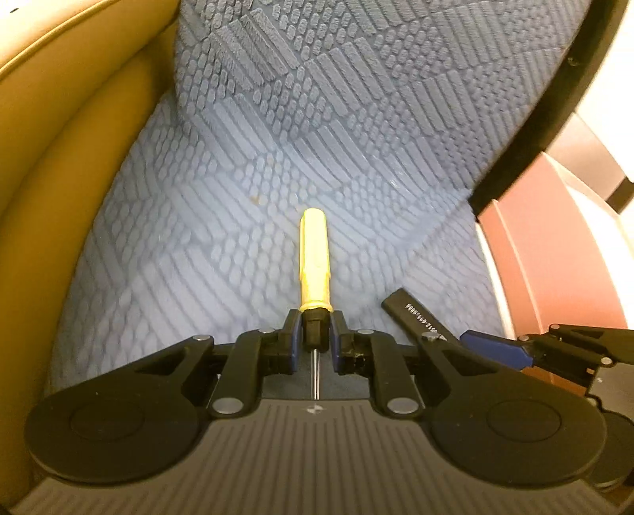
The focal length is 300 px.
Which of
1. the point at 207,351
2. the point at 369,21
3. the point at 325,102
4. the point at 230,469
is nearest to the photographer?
the point at 230,469

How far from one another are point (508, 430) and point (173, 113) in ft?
1.011

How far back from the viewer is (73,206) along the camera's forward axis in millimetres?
143

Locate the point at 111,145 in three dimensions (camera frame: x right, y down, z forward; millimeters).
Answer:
(-162, -79, 179)

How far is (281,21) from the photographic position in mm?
196

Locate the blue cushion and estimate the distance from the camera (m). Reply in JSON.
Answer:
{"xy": [277, 166], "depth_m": 0.264}

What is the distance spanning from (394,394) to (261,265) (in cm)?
16.2

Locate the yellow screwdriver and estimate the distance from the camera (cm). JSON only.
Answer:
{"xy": [314, 261], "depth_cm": 18.5}

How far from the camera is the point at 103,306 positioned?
156mm

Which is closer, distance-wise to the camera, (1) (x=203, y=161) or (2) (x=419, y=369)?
(2) (x=419, y=369)

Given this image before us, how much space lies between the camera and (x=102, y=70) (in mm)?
123

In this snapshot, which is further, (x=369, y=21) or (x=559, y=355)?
(x=369, y=21)

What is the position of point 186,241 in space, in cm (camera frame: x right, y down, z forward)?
(-9.7, -0.4, 20.1)

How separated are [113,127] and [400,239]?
260 mm

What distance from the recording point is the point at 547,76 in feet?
0.683

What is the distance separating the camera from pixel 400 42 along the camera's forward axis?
21.4cm

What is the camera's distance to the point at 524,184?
0.270 m

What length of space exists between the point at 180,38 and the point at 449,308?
33.4 centimetres

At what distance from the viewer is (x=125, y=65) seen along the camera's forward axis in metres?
0.157
